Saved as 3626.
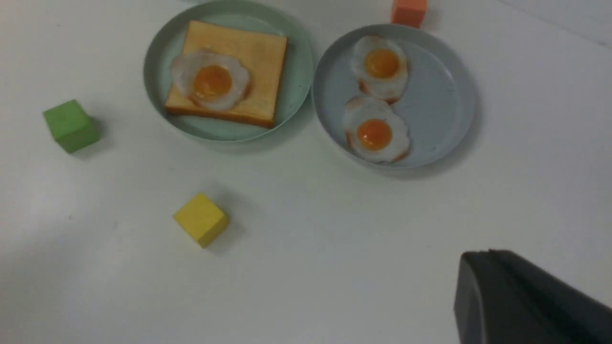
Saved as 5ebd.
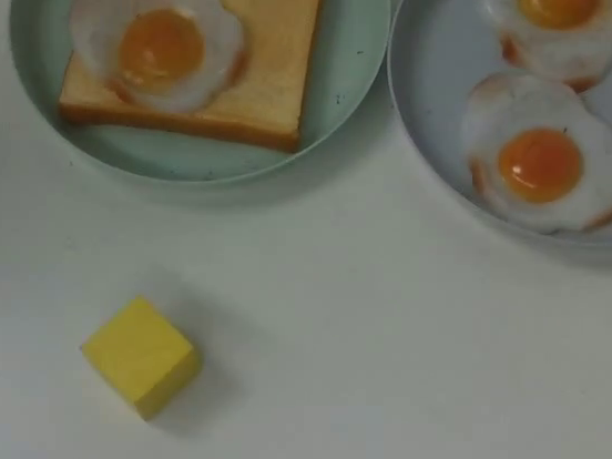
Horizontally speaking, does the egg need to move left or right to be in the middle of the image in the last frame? right
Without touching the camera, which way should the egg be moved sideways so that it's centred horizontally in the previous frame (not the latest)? right
